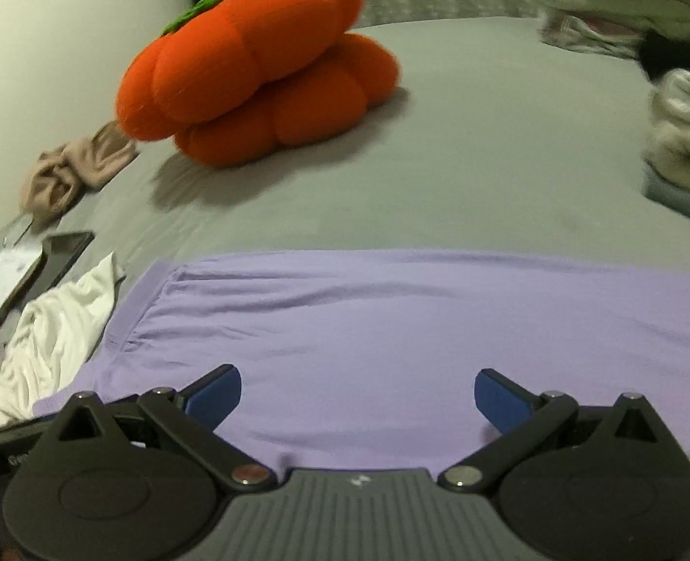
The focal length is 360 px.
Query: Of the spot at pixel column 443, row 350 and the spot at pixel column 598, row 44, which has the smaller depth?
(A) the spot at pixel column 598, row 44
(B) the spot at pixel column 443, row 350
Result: (B) the spot at pixel column 443, row 350
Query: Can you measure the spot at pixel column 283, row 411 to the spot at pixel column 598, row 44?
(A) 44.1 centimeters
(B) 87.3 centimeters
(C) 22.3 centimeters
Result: (B) 87.3 centimeters
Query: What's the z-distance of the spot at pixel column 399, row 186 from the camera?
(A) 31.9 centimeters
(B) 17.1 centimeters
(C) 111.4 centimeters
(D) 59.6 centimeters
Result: (A) 31.9 centimeters
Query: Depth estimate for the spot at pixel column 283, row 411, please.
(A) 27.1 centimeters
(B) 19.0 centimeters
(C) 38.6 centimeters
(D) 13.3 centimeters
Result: (B) 19.0 centimeters
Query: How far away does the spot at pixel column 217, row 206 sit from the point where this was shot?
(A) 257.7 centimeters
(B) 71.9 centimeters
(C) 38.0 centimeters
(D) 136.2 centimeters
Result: (C) 38.0 centimeters
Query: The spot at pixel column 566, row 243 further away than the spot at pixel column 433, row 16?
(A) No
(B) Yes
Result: (A) No
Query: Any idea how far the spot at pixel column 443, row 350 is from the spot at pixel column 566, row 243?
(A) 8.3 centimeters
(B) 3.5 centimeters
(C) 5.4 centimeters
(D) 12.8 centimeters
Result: (D) 12.8 centimeters
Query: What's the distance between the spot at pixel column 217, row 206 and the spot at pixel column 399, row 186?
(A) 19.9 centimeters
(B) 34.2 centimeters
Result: (A) 19.9 centimeters
